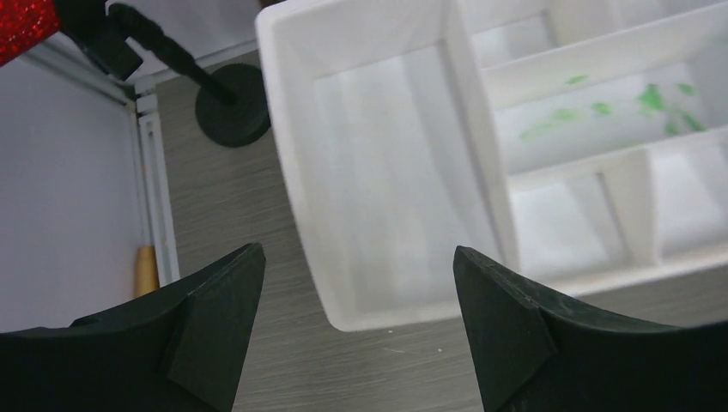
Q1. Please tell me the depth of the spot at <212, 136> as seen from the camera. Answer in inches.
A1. 18.6 in

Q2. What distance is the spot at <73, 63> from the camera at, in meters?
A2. 0.458 m

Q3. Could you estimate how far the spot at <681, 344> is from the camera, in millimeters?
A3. 45 mm

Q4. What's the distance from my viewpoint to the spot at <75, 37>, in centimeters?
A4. 27.0 cm

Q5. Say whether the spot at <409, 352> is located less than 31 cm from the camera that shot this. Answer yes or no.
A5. no

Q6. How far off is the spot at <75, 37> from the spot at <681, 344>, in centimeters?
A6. 36.6 cm

